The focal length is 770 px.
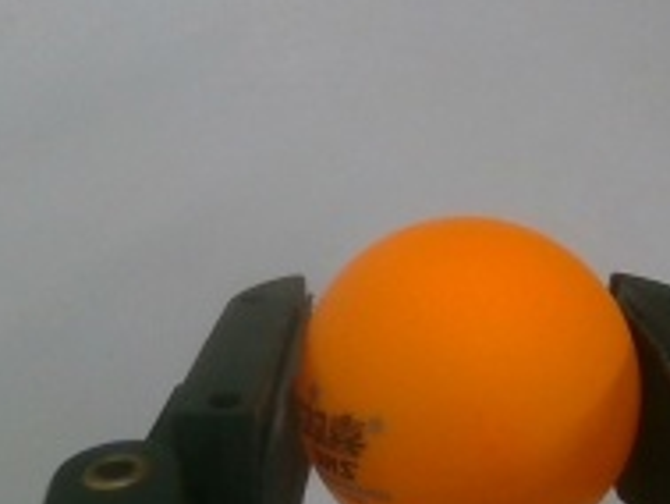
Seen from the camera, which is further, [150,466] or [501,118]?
[501,118]

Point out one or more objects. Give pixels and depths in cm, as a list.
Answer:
- ball (469, 388): 6.0 cm

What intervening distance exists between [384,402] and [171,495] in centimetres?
2.0

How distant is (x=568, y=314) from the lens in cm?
6.5

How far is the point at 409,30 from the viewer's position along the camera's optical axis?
28.3 centimetres

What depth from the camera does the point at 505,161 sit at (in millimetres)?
256

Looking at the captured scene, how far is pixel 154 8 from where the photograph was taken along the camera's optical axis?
0.867 ft

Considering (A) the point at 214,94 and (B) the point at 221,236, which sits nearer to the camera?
(B) the point at 221,236

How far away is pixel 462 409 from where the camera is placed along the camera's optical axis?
6.0 centimetres

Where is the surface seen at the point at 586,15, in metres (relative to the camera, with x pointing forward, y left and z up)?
(0.308, -0.102, 0.095)

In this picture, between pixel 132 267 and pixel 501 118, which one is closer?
pixel 132 267

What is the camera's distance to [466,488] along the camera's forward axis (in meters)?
0.063

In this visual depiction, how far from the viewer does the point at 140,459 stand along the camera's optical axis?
0.227ft

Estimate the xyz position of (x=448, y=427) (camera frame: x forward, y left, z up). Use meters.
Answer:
(0.061, -0.009, -0.014)

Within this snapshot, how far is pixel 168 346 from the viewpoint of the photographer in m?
0.199
